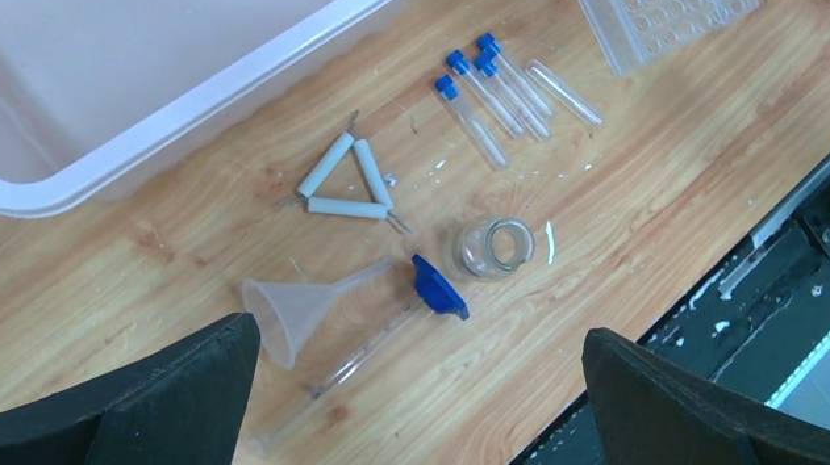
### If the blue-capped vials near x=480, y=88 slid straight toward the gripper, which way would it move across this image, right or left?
Left

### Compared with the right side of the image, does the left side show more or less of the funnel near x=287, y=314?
More

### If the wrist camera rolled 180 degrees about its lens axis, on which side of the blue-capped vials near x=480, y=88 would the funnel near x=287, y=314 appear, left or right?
Right

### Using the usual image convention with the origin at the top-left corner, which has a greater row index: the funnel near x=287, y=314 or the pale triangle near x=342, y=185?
The funnel

